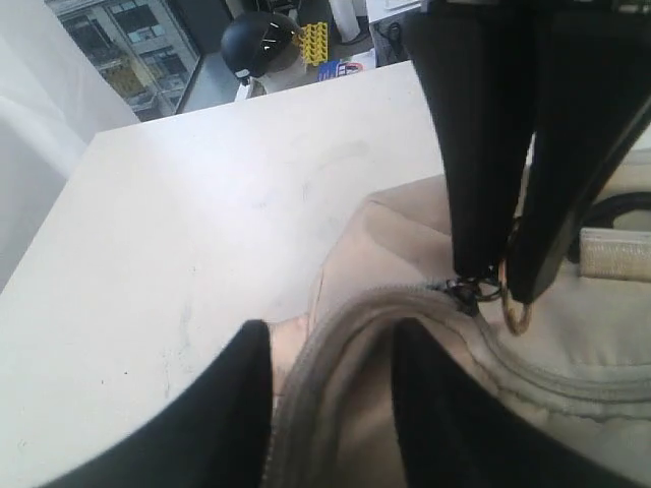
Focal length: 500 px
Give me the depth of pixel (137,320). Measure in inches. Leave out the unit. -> 18.6
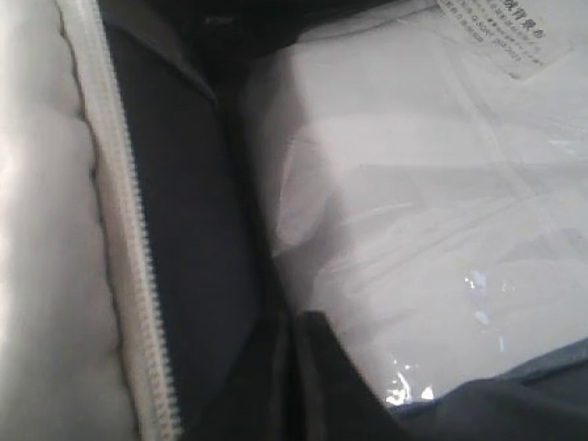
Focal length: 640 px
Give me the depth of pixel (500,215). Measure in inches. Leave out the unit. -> 8.0
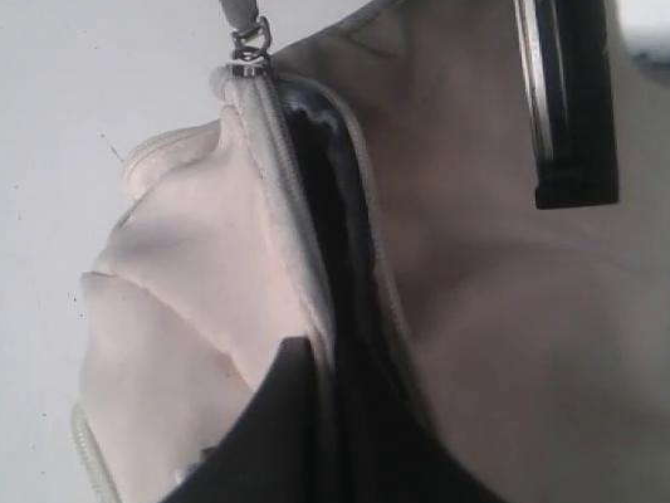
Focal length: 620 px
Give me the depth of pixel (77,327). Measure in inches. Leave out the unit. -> 14.6
